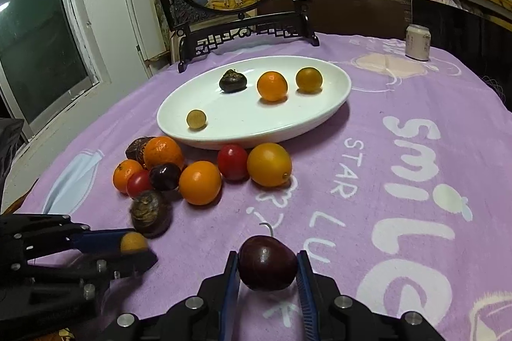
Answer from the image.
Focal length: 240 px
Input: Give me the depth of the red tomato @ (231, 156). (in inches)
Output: 7.6 inches.
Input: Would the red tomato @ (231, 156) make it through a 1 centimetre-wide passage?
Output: Nope.
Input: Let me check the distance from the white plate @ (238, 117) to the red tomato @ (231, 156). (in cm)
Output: 10.7 centimetres.
